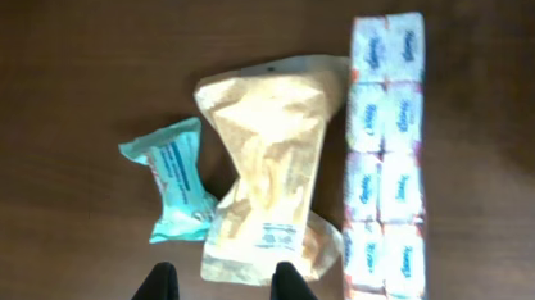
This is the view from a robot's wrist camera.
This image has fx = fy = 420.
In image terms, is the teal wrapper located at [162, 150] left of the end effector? Yep
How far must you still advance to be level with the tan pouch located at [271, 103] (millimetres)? 294 millimetres or so.
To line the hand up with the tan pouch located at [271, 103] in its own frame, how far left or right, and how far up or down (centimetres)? It's 2.6 centimetres right and 7.0 centimetres down in the gripper's frame.
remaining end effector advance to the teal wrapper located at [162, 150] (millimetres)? It's 285 millimetres.
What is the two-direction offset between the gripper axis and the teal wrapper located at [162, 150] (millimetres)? It's 78 millimetres left and 116 millimetres down.
